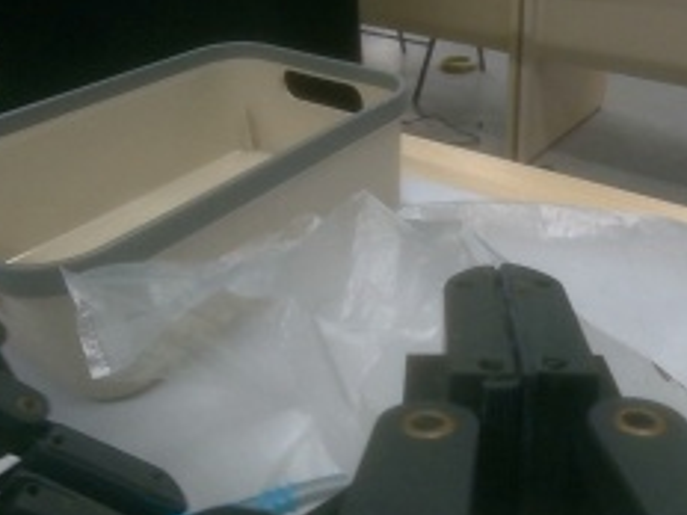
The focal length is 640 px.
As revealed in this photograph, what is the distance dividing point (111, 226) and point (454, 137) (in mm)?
1736

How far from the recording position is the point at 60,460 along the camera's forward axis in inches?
6.63

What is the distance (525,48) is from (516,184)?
4.571ft

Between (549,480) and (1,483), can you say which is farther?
(1,483)

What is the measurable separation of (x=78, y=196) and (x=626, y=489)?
46.8cm

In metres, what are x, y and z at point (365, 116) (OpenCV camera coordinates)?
(0.015, -0.083, 0.386)

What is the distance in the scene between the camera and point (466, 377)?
8.0cm

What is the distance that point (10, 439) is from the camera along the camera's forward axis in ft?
0.56

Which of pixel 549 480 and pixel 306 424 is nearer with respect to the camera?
pixel 549 480

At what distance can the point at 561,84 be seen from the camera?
1.93 m

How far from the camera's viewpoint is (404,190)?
19.16 inches

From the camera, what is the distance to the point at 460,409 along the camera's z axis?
0.07 m

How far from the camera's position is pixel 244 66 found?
0.52 metres

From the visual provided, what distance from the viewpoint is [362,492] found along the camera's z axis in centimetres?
6.1

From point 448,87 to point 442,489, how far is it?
8.196 ft

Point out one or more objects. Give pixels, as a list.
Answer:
- toothbrush [259, 501]
- bin [182, 199]

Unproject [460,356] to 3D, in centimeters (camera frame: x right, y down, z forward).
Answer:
(1.6, 1.3, 8.4)

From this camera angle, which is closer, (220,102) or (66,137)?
(66,137)
